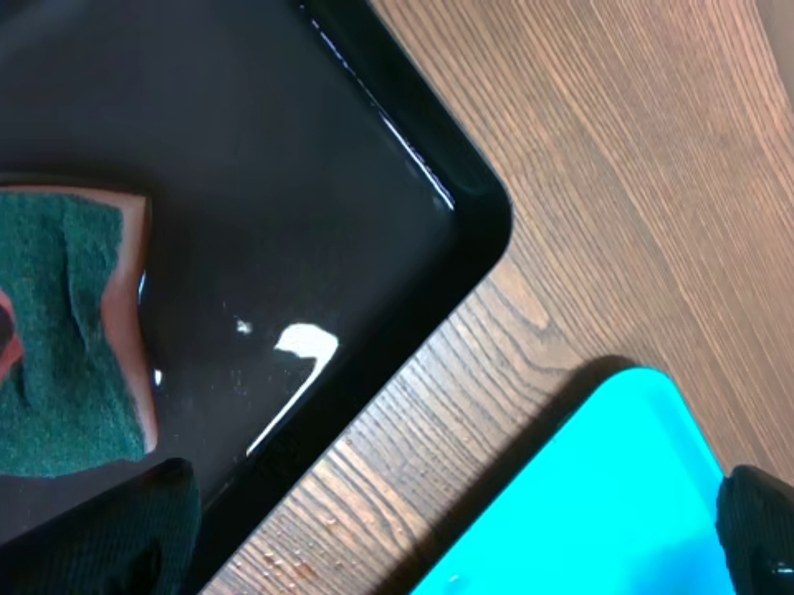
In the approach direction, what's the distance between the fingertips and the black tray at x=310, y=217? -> 0.147 m
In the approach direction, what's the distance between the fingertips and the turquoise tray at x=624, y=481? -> 0.184 m
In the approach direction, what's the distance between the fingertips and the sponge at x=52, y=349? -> 0.070 m
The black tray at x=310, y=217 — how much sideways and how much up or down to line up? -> left 0.062 m, then up 0.004 m
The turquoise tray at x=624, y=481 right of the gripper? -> yes
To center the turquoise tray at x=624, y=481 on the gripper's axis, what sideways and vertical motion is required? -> right 0.105 m, then down 0.182 m
